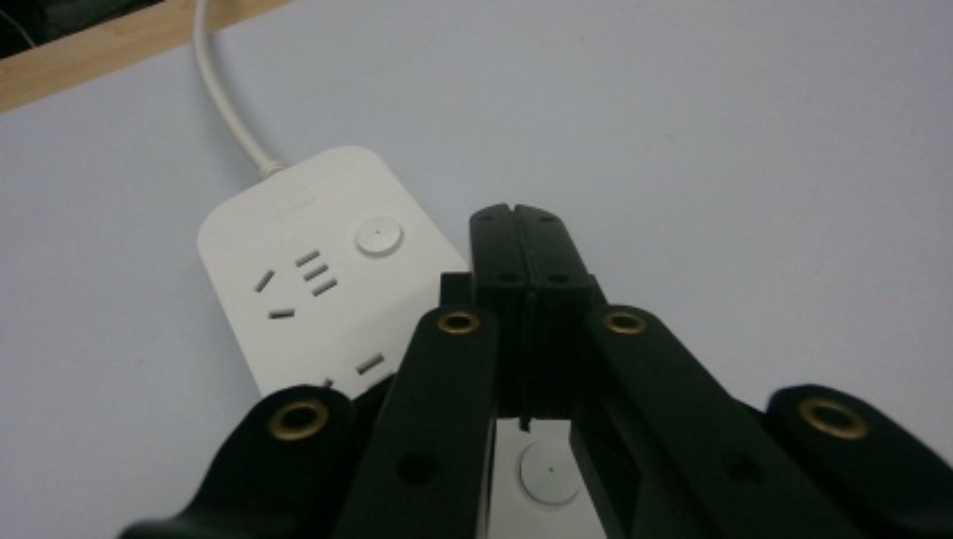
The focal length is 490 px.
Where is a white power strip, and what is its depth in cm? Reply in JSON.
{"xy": [327, 252], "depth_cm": 15.2}
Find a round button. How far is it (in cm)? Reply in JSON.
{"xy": [378, 232], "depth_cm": 15.1}
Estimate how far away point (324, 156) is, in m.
0.175
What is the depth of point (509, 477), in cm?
11.3
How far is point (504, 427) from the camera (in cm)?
11.6
